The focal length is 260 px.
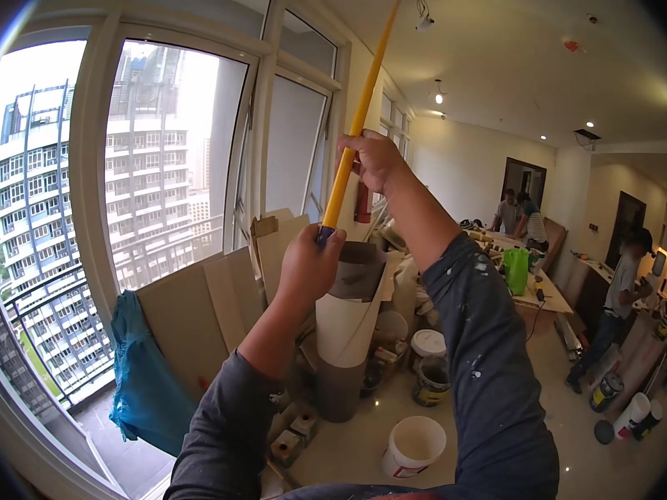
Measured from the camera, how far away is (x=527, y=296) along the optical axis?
1.44 meters

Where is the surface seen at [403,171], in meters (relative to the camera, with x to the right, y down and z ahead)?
(0.097, -0.109, 0.332)

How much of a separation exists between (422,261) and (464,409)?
19.7cm

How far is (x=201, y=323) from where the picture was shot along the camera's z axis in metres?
0.90

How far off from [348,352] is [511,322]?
3.422 ft

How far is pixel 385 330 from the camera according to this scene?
1.95m

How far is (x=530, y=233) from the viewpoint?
2.77 metres

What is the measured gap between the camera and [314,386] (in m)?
1.47

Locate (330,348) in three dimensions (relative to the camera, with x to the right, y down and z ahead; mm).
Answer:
(-15, 486, 1195)

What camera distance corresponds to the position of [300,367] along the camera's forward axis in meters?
1.50

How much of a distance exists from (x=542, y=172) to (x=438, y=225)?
5.58 metres

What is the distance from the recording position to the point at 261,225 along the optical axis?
1.22 metres

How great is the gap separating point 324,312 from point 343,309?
109mm

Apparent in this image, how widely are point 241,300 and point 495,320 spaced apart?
3.468 feet

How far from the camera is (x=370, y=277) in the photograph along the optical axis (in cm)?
105.9

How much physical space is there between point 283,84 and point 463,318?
1695 millimetres

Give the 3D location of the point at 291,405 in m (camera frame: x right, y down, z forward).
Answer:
(-0.256, 0.923, 1.309)

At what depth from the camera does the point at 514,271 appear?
57.52 inches
